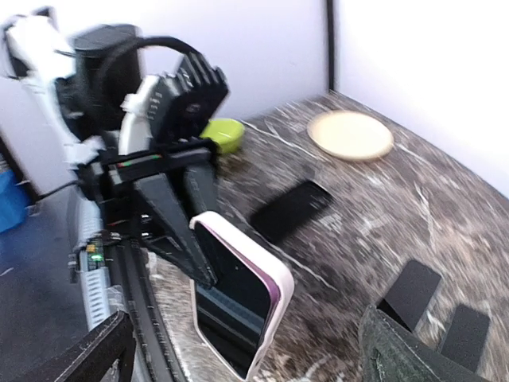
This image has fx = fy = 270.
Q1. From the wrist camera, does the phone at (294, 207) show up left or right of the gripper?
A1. right

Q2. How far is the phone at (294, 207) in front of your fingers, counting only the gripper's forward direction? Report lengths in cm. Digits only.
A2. 36.5

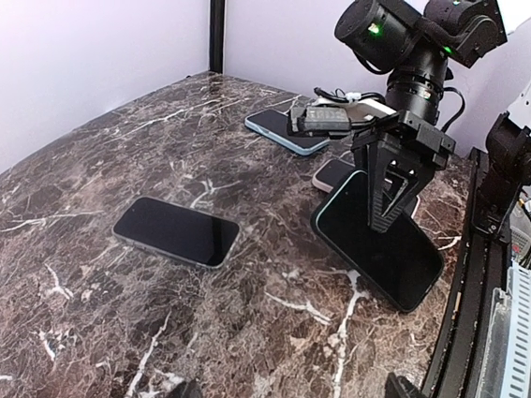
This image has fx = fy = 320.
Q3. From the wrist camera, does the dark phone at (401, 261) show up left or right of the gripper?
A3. right

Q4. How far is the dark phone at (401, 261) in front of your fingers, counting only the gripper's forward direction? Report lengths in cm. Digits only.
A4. 20.9

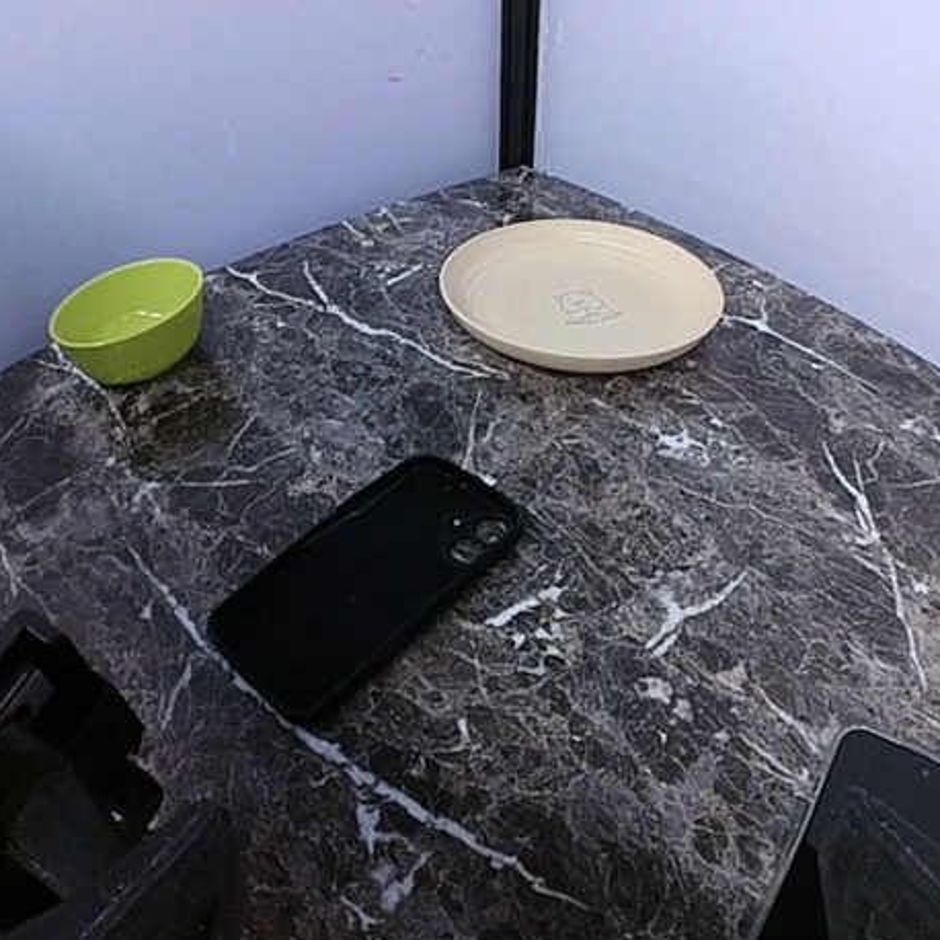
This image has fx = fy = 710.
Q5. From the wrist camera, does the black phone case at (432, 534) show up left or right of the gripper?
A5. left

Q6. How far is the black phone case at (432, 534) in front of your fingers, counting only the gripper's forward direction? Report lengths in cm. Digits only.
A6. 23.7

